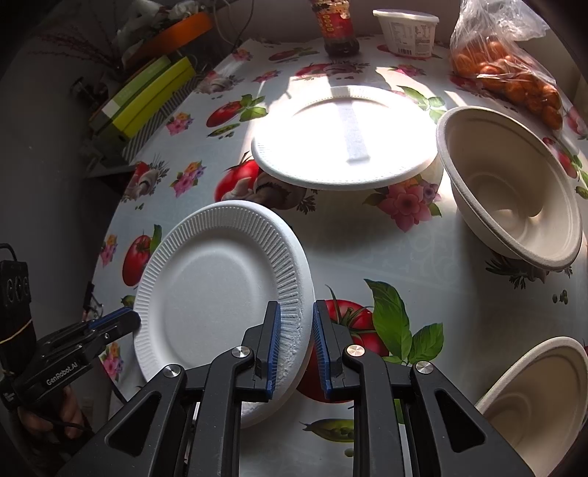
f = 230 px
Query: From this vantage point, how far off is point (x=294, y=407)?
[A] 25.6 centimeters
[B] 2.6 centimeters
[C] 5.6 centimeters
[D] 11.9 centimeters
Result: [D] 11.9 centimeters
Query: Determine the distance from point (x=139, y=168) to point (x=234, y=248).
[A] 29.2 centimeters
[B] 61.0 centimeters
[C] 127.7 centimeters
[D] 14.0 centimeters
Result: [A] 29.2 centimeters
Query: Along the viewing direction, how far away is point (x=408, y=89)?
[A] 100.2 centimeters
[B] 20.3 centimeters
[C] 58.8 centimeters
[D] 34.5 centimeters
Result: [B] 20.3 centimeters
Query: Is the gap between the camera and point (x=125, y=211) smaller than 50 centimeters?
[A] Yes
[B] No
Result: [A] Yes
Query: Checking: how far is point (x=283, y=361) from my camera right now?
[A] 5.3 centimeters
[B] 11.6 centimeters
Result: [B] 11.6 centimeters
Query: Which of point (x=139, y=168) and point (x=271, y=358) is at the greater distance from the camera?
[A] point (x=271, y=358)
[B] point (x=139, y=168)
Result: [B] point (x=139, y=168)
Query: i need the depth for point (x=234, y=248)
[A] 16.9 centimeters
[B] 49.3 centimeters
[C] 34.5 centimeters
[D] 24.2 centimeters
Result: [A] 16.9 centimeters
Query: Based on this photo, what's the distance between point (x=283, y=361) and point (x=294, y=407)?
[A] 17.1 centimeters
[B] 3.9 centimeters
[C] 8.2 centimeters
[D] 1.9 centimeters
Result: [B] 3.9 centimeters
